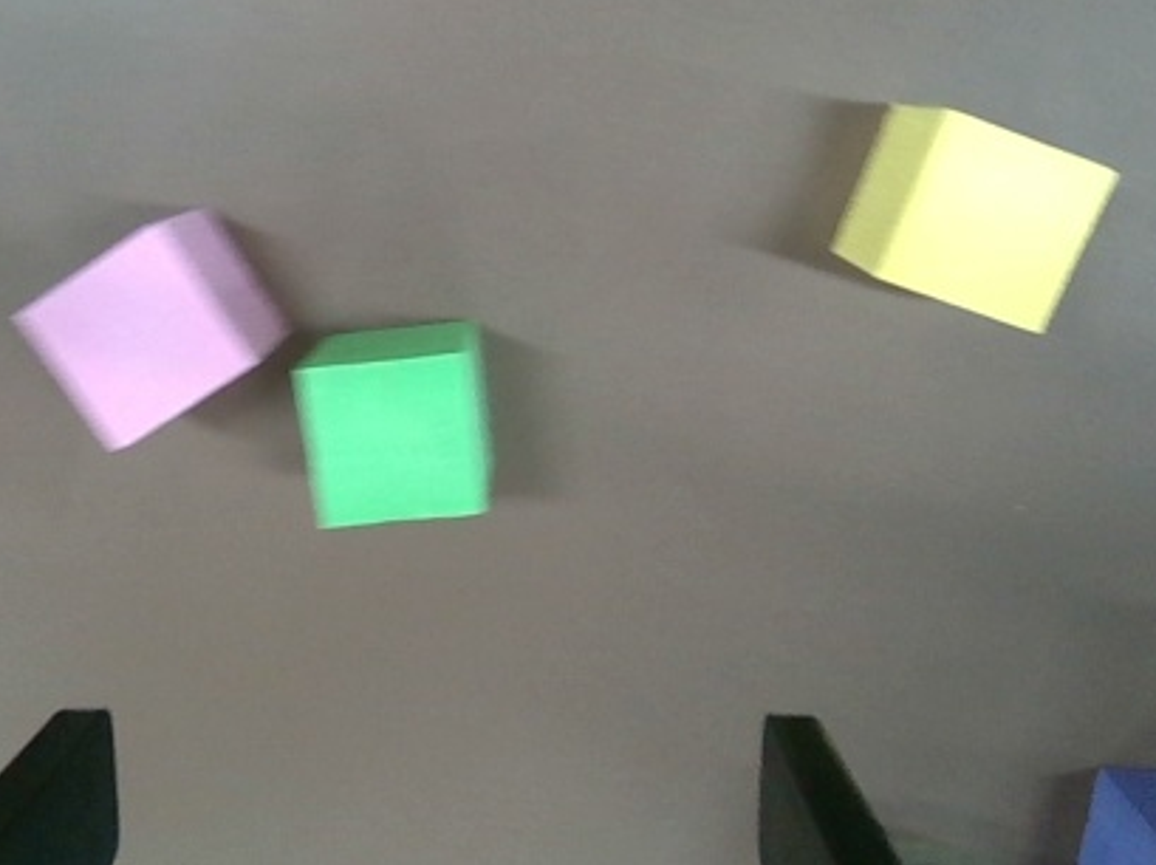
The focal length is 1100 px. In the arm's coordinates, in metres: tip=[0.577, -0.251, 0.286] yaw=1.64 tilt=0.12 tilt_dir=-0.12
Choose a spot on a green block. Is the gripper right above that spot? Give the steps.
Green block: at (388, 399)
Where the gripper would land: (497, 365)
Error right in the image: about -0.037 m
Error up in the image: about 0.001 m
Image right, in the arm's axes = (cos(yaw), sin(yaw)) = (cos(1.64), sin(1.64)) = (-0.069, 0.998)
Image up, in the arm's axes = (-sin(yaw), cos(yaw)) = (-0.998, -0.069)
Move = error right * image right + error up * image up = -0.037 * (-0.069, 0.998) + 0.001 * (-0.998, -0.069) = (0.002, -0.037) m
Goal = tip + move = (0.577, -0.251) + (0.002, -0.037) = (0.579, -0.288) m
Length of the move = sqrt(0.002^2 + (-0.037)^2) = 0.037 m
Lined up (within 0.02 m)? 0.037 >= 0.02, so no
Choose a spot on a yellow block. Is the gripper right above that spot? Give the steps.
Yellow block: at (970, 216)
Where the gripper would land: (497, 365)
Error right in the image: about 0.164 m
Error up in the image: about 0.064 m
Image right, in the arm's axes = (cos(yaw), sin(yaw)) = (cos(1.64), sin(1.64)) = (-0.069, 0.998)
Image up, in the arm's axes = (-sin(yaw), cos(yaw)) = (-0.998, -0.069)
Move = error right * image right + error up * image up = 0.164 * (-0.069, 0.998) + 0.064 * (-0.998, -0.069) = (-0.075, 0.159) m
Goal = tip + move = (0.577, -0.251) + (-0.075, 0.159) = (0.502, -0.092) m
Length of the move = sqrt((-0.075)^2 + 0.159^2) = 0.176 m
Lined up (within 0.02 m)? 0.176 >= 0.02, so no
